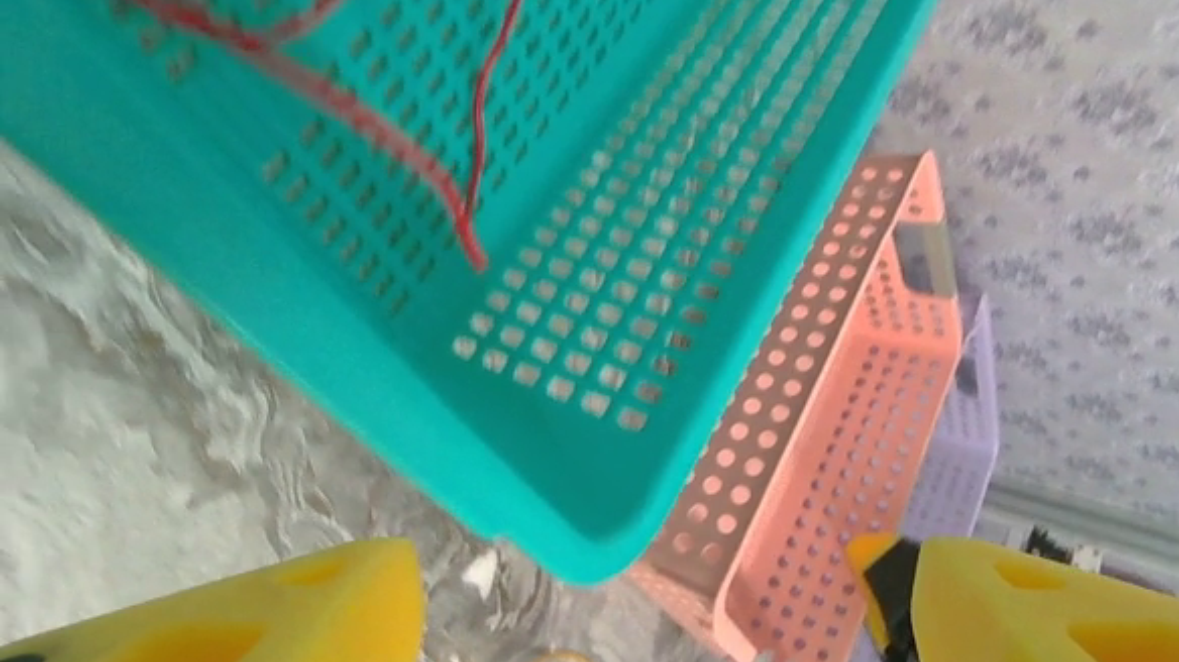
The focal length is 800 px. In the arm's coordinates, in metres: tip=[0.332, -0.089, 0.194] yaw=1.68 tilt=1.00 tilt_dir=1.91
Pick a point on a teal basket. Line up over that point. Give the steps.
Teal basket: pixel (667, 305)
Going straight down, the gripper lands at: (48, 329)
Gap right in the picture ≈ 0.149 m
Gap up in the picture ≈ -0.018 m (measured parallel to the ground, though from here the point appears above the landing spot)
Picture right, in the arm's axes = (cos(yaw), sin(yaw)) = (cos(1.68), sin(1.68)) = (-0.109, 0.994)
Picture up, in the arm's axes = (-sin(yaw), cos(yaw)) = (-0.994, -0.109)
Move = gap right × picture right + gap up × picture up = 0.149 × (-0.109, 0.994) + (-0.018) × (-0.994, -0.109) = (0.002, 0.150) m
Goal = tip + move = (0.332, -0.089) + (0.002, 0.150) = (0.334, 0.061) m
Distance to move = √(0.002² + 0.150²) = 0.150 m
Lined up before the move (within 0.02 m)? 0.150 ≥ 0.02, so no
